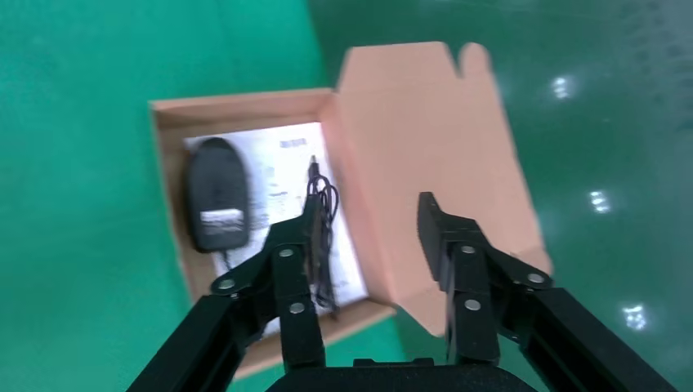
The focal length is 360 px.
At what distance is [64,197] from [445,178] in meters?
0.387

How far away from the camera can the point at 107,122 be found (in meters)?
0.329

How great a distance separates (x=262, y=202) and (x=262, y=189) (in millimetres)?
14

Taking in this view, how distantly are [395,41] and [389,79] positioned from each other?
13.9 cm

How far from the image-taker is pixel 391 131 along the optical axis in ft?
1.329

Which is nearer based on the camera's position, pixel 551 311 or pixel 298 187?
pixel 551 311

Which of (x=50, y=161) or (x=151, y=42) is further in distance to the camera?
(x=151, y=42)

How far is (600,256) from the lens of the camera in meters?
0.584

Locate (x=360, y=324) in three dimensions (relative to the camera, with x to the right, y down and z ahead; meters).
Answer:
(0.012, 0.124, 0.355)

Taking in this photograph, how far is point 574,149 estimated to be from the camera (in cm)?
57.6

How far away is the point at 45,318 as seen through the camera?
284 mm

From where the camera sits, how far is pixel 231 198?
0.321 m

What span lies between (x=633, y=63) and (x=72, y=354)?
0.870 meters

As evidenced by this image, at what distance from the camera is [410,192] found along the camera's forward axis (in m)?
0.408

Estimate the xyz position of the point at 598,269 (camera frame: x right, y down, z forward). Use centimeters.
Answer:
(41.0, 11.4, 58.0)

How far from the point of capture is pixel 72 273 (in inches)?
11.69

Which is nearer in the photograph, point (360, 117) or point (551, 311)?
point (551, 311)

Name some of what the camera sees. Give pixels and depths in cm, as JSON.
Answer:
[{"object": "lid", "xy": [425, 147], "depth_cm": 42.5}, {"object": "mouse", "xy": [216, 195], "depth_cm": 31.6}]
